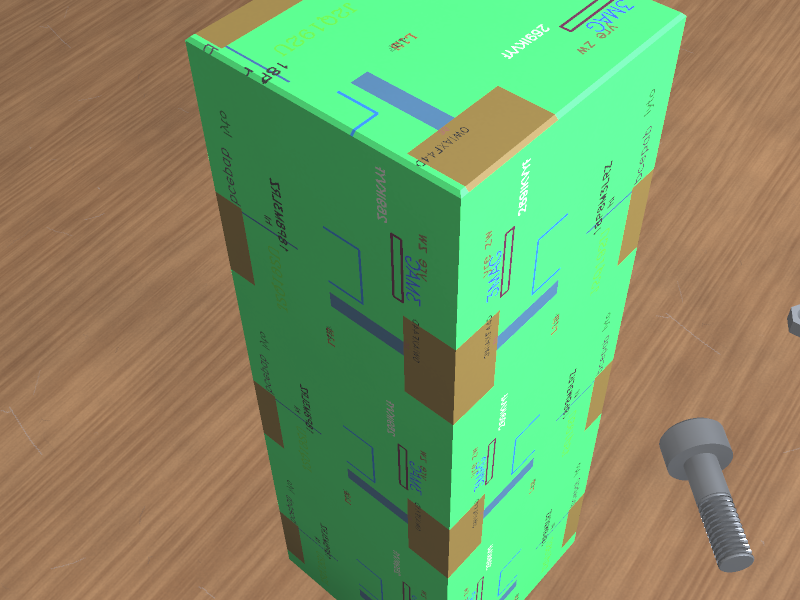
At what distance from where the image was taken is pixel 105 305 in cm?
42.9

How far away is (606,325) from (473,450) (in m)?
0.05

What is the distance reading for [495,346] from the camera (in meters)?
0.21

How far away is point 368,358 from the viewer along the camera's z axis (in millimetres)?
223

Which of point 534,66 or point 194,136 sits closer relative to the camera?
point 534,66

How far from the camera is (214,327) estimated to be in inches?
16.55

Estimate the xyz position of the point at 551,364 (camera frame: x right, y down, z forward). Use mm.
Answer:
(35, 15, 243)

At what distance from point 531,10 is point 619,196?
4.5cm

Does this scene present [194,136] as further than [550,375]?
Yes

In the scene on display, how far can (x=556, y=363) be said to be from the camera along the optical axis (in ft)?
0.81

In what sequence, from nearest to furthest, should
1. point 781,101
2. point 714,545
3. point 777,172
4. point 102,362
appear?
point 714,545
point 102,362
point 777,172
point 781,101

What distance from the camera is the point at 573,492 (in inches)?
12.55

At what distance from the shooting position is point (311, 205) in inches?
7.96

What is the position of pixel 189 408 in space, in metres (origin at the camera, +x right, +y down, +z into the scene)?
(-0.079, 0.041, 0.394)

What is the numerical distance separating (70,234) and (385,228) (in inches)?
11.98

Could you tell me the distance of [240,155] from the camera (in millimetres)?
210

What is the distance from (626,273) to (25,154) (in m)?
0.34

